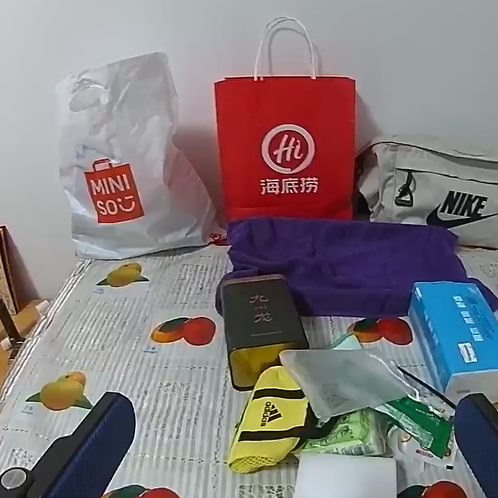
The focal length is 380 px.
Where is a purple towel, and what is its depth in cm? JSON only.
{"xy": [338, 266], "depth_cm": 58.4}
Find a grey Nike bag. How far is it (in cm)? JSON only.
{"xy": [411, 178], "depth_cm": 63.0}
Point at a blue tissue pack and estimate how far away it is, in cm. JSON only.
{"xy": [469, 353], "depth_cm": 35.4}
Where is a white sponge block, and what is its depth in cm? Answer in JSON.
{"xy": [338, 487], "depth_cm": 26.9}
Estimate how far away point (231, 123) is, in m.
0.57
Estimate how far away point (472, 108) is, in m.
0.70
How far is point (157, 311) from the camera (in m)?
0.50
